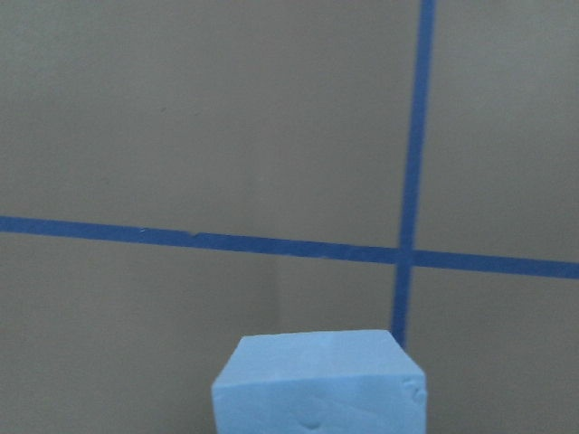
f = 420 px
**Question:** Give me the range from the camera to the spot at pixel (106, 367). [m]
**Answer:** 0.260 m

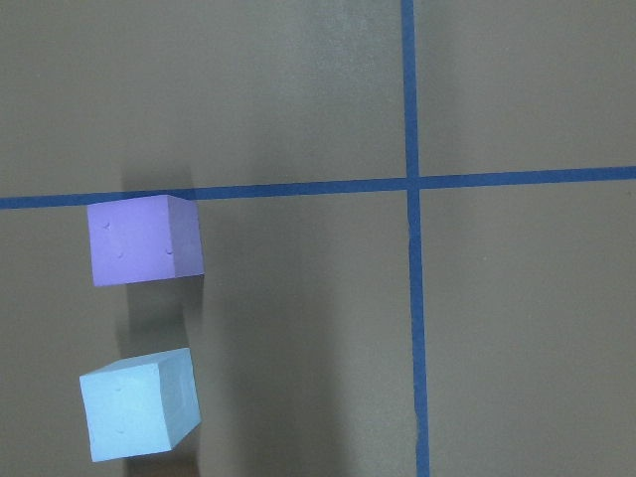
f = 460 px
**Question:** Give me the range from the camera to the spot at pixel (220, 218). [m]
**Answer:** 0.372 m

